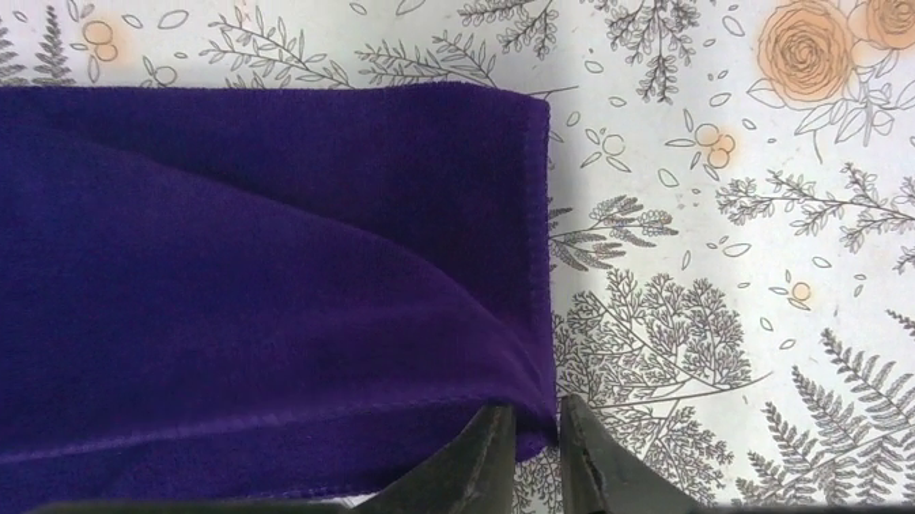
Along the tool axis, the purple cloth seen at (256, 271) sits beyond the tool tip by 6 centimeters.
Measured left/right from the fingertips, the purple cloth sits 9 centimeters to the left.
